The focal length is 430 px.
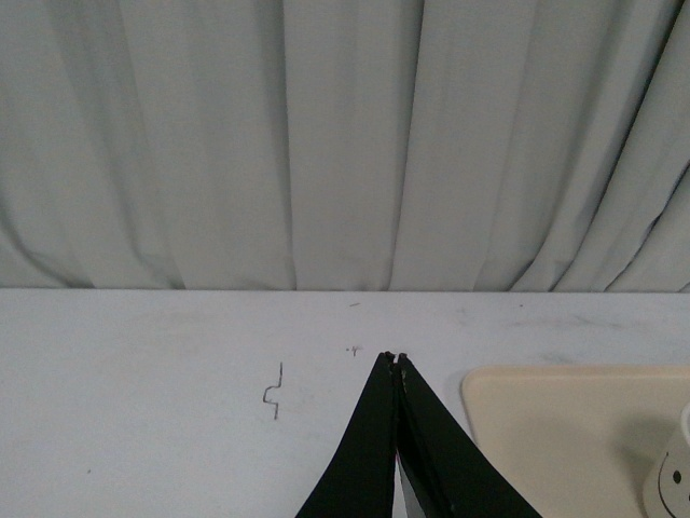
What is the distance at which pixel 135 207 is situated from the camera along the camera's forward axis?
0.483 m

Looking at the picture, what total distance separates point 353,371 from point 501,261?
236mm

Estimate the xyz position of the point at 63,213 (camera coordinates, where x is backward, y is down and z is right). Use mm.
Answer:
(-472, -58, -311)

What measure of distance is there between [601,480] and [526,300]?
0.825ft

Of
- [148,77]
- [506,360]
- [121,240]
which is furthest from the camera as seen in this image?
[121,240]

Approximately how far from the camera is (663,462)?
30.5 cm

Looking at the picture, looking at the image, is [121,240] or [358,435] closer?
[358,435]

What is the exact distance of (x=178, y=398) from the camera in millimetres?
408

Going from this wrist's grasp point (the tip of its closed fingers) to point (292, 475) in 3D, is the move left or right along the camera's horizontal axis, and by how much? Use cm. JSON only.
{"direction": "left", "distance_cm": 5.0}

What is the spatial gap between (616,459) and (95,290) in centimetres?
60.4

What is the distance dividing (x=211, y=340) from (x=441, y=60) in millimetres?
367

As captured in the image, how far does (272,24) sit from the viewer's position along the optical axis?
1.229 ft

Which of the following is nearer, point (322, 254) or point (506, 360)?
point (506, 360)

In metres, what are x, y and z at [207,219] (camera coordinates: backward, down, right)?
(-0.481, -0.051, -0.153)

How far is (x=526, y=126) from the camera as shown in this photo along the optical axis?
1.402ft

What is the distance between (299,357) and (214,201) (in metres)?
0.192

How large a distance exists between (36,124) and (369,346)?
400mm

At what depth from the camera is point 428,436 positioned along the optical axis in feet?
0.235

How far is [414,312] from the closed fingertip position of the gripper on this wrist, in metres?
0.434

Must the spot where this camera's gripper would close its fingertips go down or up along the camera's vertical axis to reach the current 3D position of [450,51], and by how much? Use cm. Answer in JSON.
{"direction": "up", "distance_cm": 20.9}

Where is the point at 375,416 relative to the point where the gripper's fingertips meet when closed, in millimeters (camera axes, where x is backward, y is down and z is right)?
(25, 5, -3)

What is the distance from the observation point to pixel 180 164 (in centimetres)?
43.6

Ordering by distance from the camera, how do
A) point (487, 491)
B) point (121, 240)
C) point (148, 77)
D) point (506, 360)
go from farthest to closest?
point (121, 240), point (506, 360), point (148, 77), point (487, 491)

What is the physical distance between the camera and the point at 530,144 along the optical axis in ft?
1.439

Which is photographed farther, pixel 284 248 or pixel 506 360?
pixel 284 248

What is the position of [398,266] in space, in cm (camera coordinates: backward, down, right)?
(-52.9, 0.1, 6.6)

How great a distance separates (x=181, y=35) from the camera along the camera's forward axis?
0.369 metres
